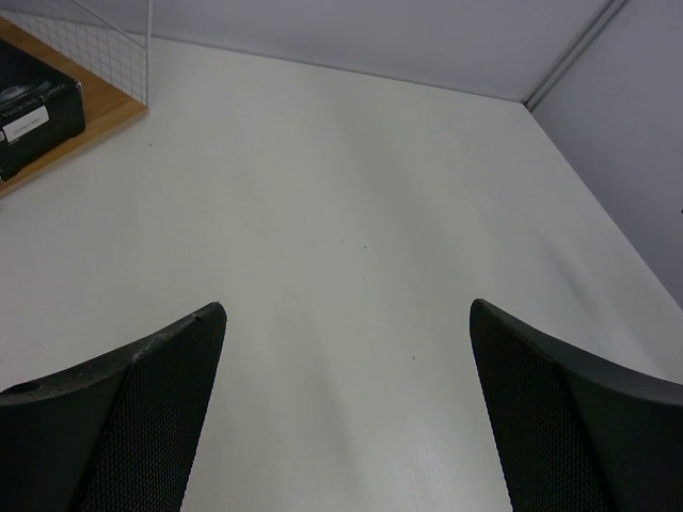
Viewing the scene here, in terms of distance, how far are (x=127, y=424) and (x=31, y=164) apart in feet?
1.26

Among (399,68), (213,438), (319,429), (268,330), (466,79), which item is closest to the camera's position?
(213,438)

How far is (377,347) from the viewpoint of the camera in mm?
416

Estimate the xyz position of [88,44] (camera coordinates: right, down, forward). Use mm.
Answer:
(-313, -258, 499)

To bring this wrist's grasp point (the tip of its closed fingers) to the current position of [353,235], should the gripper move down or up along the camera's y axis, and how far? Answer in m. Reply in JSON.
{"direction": "up", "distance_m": 0.045}

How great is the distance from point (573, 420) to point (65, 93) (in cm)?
43.9

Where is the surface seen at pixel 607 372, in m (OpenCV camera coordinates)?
(0.052, 0.023, 0.083)

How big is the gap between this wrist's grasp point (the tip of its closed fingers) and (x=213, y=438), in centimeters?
22.5

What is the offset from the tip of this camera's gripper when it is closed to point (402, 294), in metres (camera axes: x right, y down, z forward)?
(0.063, 0.023, 0.319)

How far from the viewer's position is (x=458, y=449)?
38.6 centimetres

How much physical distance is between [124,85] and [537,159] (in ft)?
2.30

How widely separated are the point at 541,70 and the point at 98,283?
95.1 cm

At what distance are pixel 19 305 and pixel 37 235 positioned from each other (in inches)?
2.61

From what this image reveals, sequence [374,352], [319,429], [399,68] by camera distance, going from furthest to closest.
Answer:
1. [399,68]
2. [374,352]
3. [319,429]

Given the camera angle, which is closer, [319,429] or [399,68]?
[319,429]

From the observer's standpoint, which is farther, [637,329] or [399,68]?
[399,68]

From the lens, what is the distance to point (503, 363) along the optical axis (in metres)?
0.12

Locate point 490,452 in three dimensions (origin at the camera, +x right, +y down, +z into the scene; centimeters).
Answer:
(13.7, 18.7, 39.8)

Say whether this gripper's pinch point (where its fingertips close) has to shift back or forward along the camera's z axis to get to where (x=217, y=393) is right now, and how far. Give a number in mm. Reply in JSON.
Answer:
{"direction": "forward", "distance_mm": 184}

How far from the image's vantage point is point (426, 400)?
40.3cm

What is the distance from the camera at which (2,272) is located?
0.32 meters

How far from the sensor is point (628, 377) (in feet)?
0.26

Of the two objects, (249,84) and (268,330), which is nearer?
(268,330)

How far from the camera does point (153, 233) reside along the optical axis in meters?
0.39

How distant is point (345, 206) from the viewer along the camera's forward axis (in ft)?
1.69

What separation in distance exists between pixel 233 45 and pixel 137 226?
1.245 ft

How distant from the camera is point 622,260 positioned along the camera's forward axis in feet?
2.31
